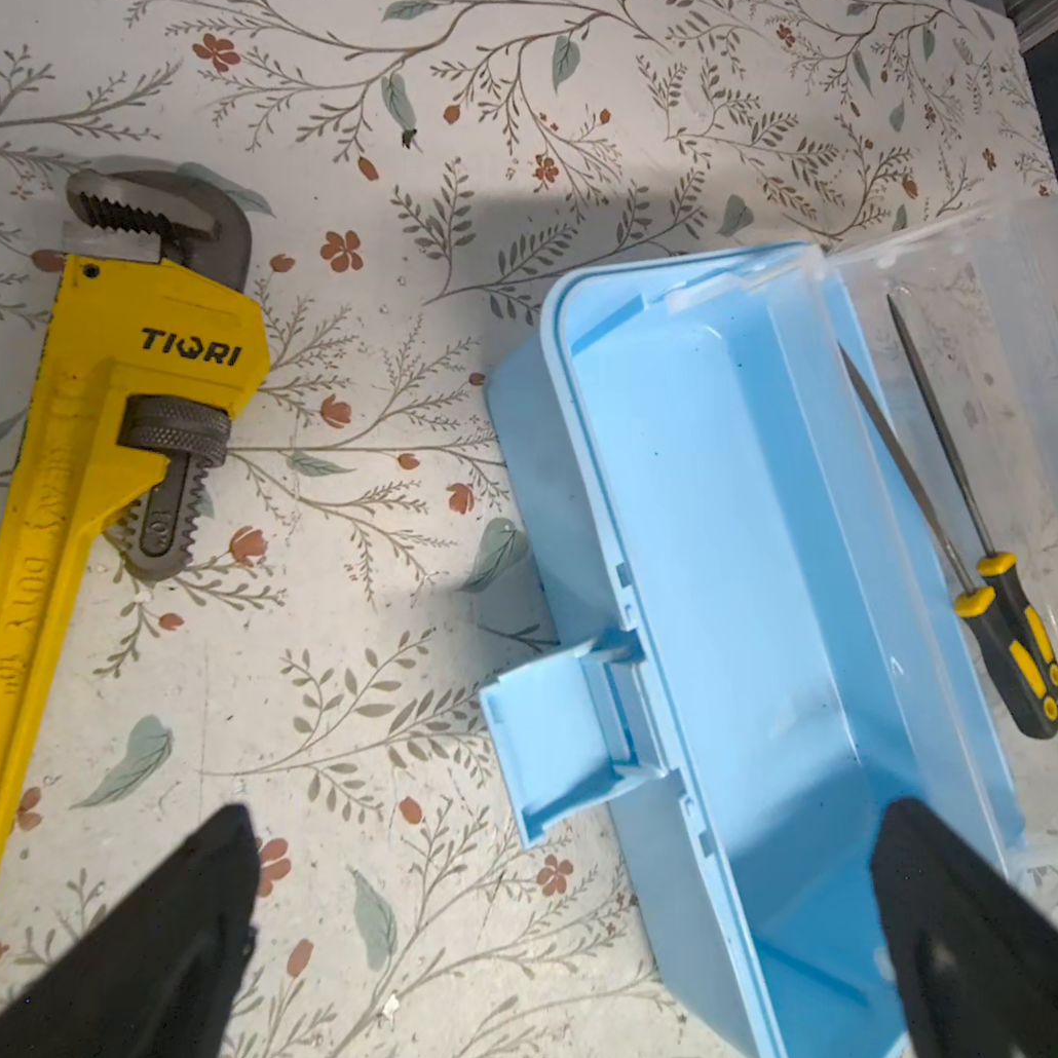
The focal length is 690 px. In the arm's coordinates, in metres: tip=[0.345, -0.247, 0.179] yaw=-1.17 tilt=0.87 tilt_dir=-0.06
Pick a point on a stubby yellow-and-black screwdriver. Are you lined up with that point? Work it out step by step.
Stubby yellow-and-black screwdriver: pixel (1008, 660)
Going straight down, the gripper lands at: (328, 738)
Offset right in the picture ≈ 0.245 m
Offset up in the picture ≈ 0.023 m
Picture right, in the arm's axes = (cos(yaw), sin(yaw)) = (cos(-1.17), sin(-1.17)) = (0.390, -0.921)
Picture up, in the arm's axes = (-sin(yaw), cos(yaw)) = (0.921, 0.390)
Move = offset right · picture right + offset up · picture up = 0.245 · (0.390, -0.921) + 0.023 · (0.921, 0.390) = (0.117, -0.217) m
New position = tip + move = (0.345, -0.247) + (0.117, -0.217) = (0.462, -0.464) m
Length of the move = √(0.117² + (-0.217)²) = 0.247 m
Lined up (within 0.02 m)? 0.247 ≥ 0.02, so no
